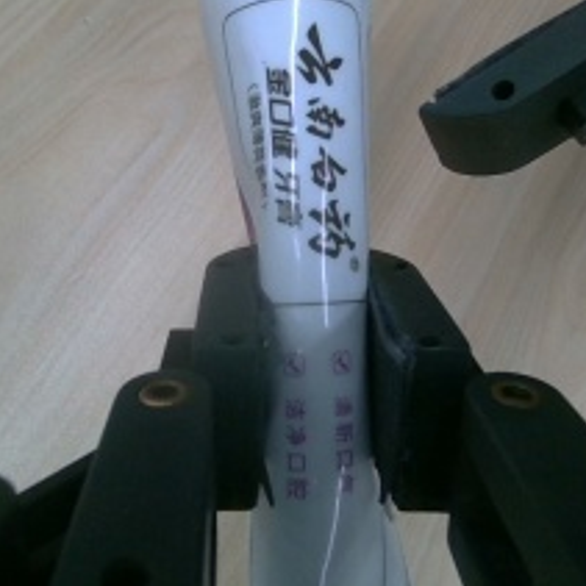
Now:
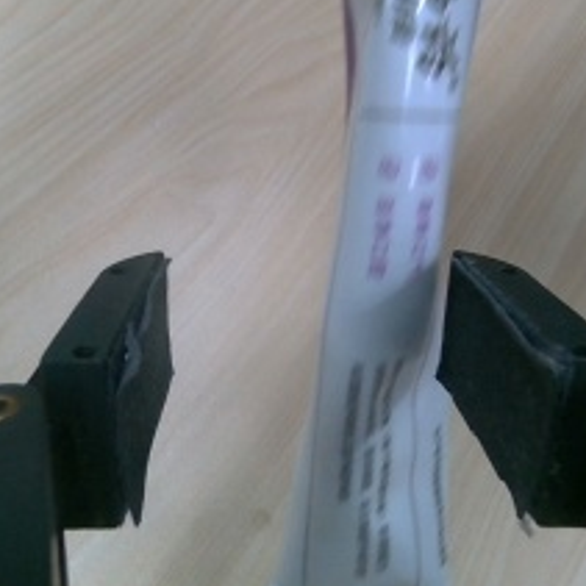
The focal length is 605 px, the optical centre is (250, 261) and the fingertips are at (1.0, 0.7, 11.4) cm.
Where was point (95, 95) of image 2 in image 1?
out of view
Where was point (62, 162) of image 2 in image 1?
out of view
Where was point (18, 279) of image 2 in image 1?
out of view
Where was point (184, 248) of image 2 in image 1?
[131, 162]
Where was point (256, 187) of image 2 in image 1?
[208, 87]
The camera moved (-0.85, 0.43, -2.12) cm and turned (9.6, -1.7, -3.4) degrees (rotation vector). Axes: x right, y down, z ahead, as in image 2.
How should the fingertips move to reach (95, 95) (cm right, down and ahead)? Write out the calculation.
Same point in image 1: out of view, so can't triangulate
Depth by eye ≈ 26.4 cm
Right of the camera = (x - centre x) · depth / focal length = (95 - 250) · 26.4 / 605 = -6.8 cm
Down from the camera = (y - centre y) · depth / focal length = (95 - 261) · 26.4 / 605 = -7.2 cm
Offset = (right, down, depth) - fingertips = (-6.8, -7.2, 26.4) - (1.0, 0.7, 11.4) = (-7.8, -7.9, 15.0) cm
If I closed now, would that point be between the fingertips? no
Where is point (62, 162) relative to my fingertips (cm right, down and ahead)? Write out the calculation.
Same point in image 1: out of view, so can't triangulate
Depth by eye ≈ 24.5 cm
Right of the camera = (x - centre x) · depth / focal length = (62 - 250) · 24.5 / 605 = -7.6 cm
Down from the camera = (y - centre y) · depth / focal length = (162 - 261) · 24.5 / 605 = -4.0 cm
Offset = (right, down, depth) - fingertips = (-7.6, -4.0, 24.5) - (1.0, 0.7, 11.4) = (-8.6, -4.7, 13.1) cm
If I closed now, would that point be between the fingertips? no
